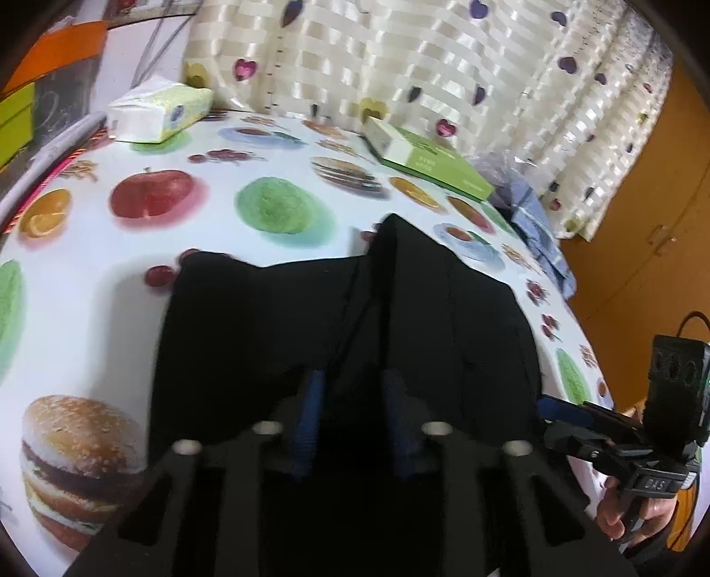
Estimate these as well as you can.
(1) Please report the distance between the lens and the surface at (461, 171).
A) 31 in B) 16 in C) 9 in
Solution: B
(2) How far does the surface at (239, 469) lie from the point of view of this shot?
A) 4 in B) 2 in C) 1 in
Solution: B
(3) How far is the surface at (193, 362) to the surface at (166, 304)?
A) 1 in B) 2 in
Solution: B
